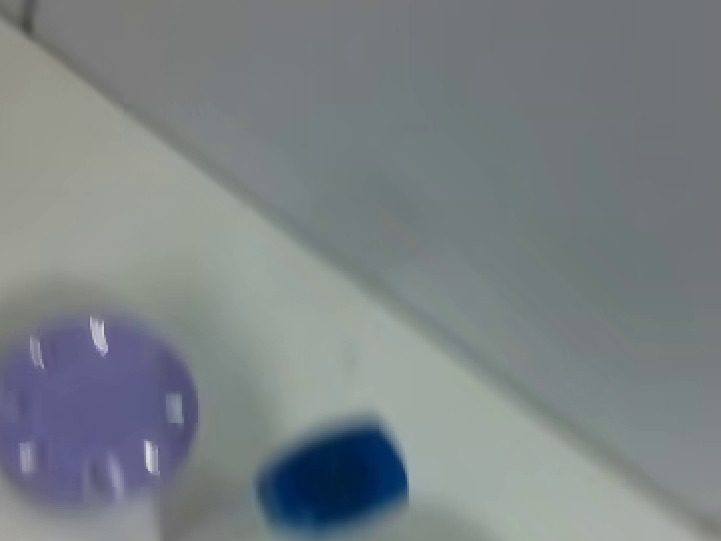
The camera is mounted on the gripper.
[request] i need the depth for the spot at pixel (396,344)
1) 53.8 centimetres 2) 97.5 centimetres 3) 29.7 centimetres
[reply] 1) 53.8 centimetres
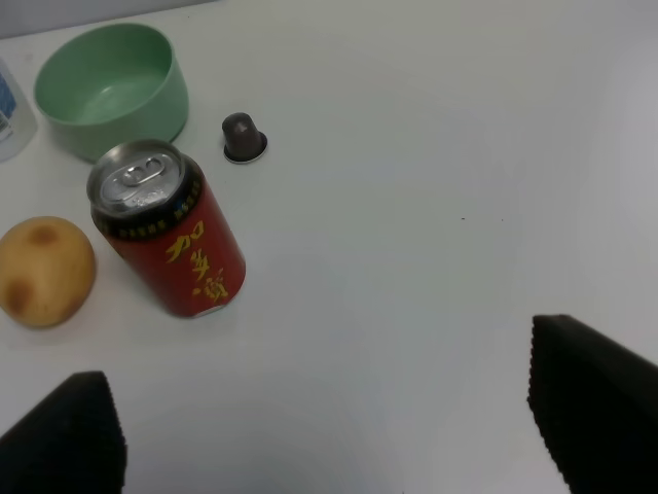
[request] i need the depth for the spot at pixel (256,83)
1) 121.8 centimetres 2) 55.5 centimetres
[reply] 2) 55.5 centimetres
